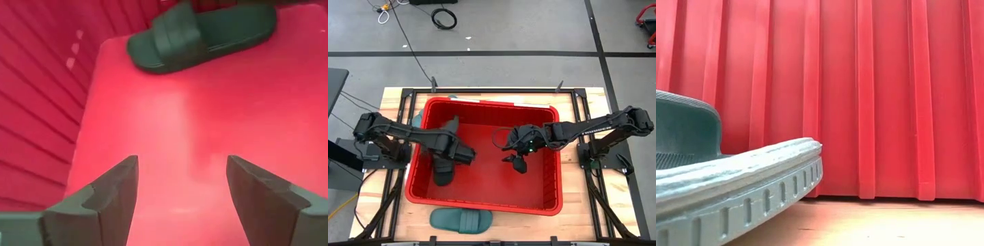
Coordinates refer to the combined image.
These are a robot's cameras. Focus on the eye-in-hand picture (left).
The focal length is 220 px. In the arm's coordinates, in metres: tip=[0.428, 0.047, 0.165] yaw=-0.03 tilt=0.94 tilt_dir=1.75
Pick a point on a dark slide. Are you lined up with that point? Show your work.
Dark slide: at (200, 34)
Spot straight below the gripper: (214, 215)
Error right in the image ≈ 0.013 m, after correcting for the viewing angle (in raw pixels, the point is left of the landing spot)
Error up in the image ≈ 0.209 m
Image right, in the arm's axes = (cos(yaw), sin(yaw)) = (cos(-0.03), sin(-0.03)) = (1.000, -0.030)
Image up, in the arm's axes = (-sin(yaw), cos(yaw)) = (0.030, 1.000)
Move = error right × image right + error up × image up = 0.013 × (1.000, -0.030) + 0.209 × (0.030, 1.000) = (0.019, 0.209) m
Goal = tip + move = (0.428, 0.047) + (0.019, 0.209) = (0.447, 0.256) m
Distance to move = √(0.019² + 0.209²) = 0.210 m
Lined up (within 0.02 m)? 0.210 ≥ 0.02, so no
